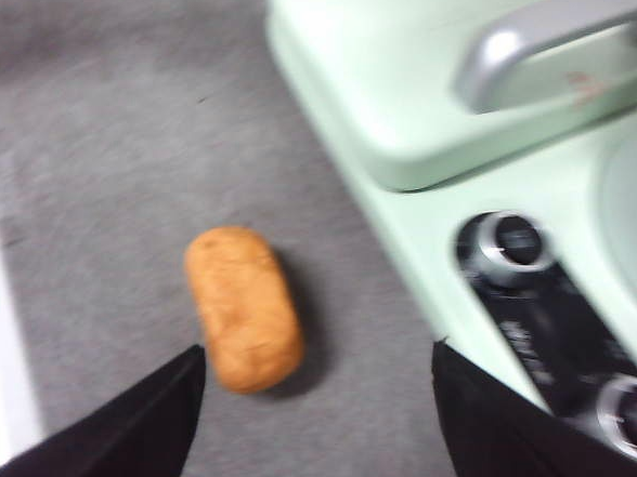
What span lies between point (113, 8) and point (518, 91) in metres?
0.329

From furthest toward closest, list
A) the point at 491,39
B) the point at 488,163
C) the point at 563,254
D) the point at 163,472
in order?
the point at 488,163 → the point at 563,254 → the point at 491,39 → the point at 163,472

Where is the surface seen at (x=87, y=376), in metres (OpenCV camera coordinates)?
(-0.128, 0.077, 0.270)

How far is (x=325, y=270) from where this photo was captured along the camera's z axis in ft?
0.985

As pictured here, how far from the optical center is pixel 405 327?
0.285m

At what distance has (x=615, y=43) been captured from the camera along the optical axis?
0.837 feet

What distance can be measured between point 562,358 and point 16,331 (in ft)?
0.948

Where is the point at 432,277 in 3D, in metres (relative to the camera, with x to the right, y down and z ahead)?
(0.056, 0.019, 0.239)

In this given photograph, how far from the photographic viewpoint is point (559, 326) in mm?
227

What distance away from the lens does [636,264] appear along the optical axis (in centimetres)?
22.9

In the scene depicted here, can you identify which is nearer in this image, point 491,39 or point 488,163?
point 491,39

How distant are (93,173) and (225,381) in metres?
0.183

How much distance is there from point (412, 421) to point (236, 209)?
0.166 meters

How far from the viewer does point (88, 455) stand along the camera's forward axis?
74 mm

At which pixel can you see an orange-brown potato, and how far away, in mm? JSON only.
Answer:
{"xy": [242, 306], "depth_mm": 239}

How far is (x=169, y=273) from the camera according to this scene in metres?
0.298

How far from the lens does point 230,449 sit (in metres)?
0.255

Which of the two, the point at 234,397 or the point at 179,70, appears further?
the point at 179,70
